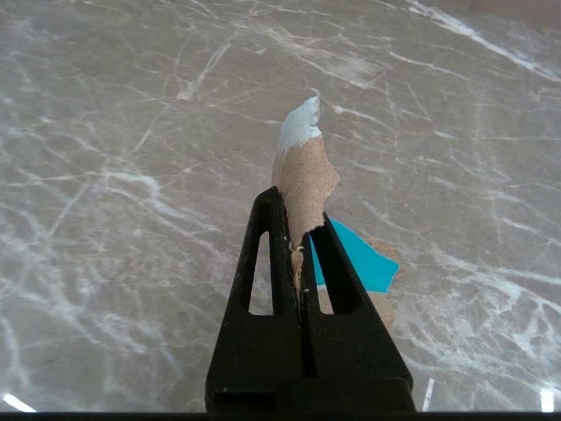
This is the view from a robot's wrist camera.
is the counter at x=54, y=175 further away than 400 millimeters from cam no
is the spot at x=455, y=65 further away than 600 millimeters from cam no
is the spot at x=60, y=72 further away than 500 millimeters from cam no
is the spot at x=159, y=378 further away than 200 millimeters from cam no
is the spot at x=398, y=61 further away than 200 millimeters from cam yes
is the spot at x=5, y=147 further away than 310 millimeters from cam no
